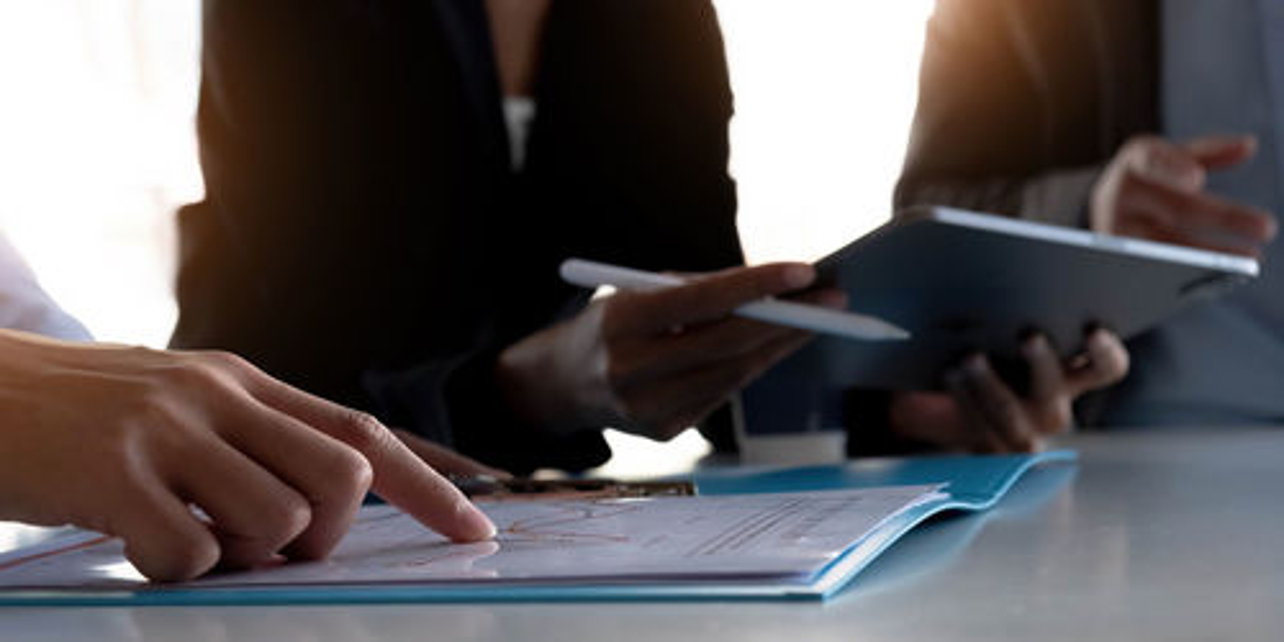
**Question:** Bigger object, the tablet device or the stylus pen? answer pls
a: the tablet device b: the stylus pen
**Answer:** a

